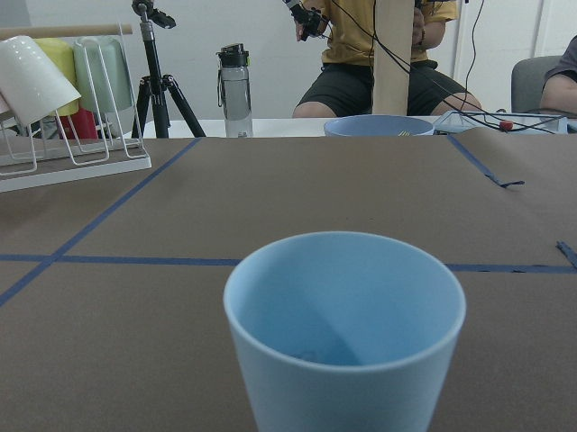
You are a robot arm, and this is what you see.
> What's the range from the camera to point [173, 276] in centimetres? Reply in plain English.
31.0 centimeters or so.
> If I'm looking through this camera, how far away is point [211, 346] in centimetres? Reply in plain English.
24.0 centimeters.
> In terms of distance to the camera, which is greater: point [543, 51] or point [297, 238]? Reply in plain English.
Point [543, 51] is the more distant one.
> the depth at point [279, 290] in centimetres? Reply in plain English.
About 16.0 centimeters.
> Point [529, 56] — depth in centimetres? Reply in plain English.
Maybe 229.3 centimeters.
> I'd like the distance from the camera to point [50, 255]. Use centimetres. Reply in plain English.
Looks like 34.7 centimeters.
